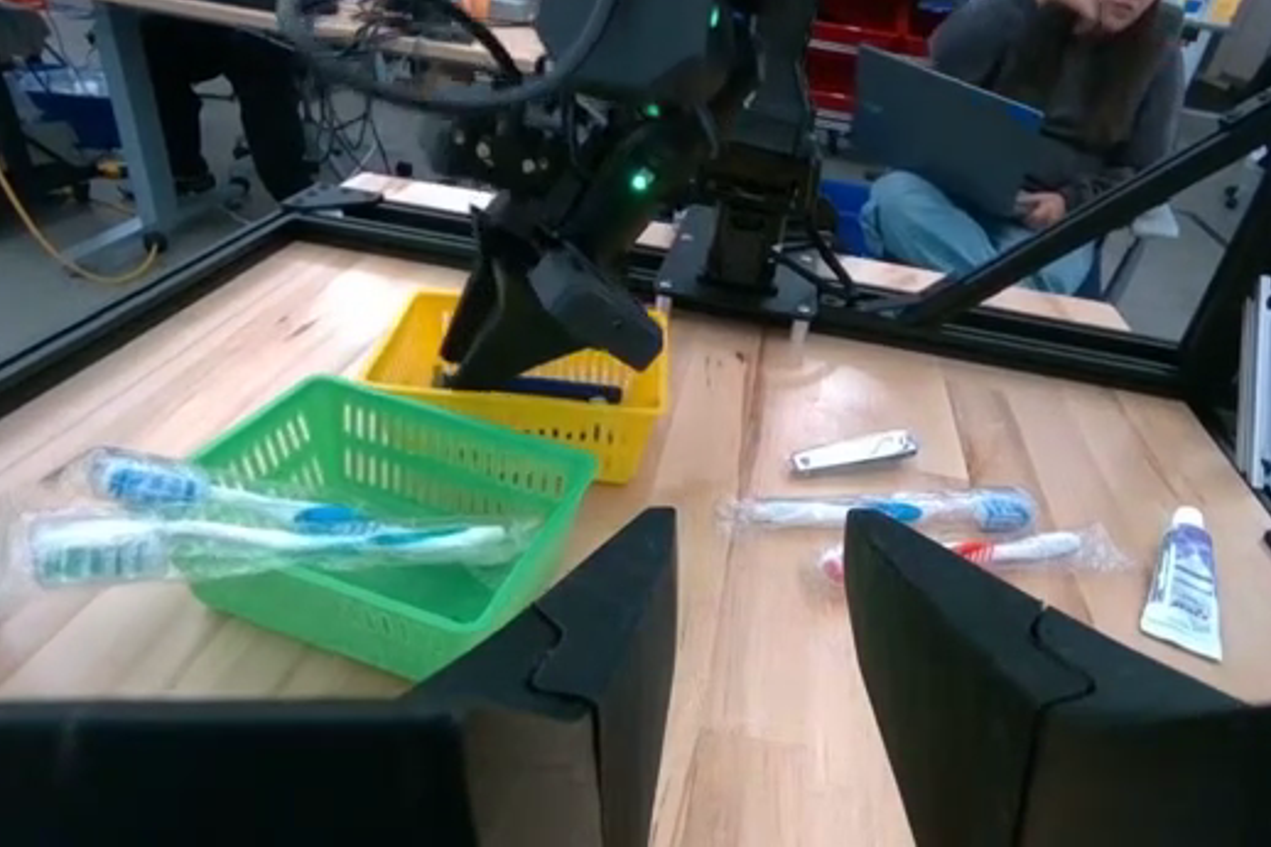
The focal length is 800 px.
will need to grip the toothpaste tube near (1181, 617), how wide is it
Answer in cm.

3.4 cm

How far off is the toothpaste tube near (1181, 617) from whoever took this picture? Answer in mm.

395 mm

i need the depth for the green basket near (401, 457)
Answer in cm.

38.8 cm

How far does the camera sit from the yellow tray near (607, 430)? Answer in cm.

40.5 cm

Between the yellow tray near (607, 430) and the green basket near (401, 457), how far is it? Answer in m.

0.101 m

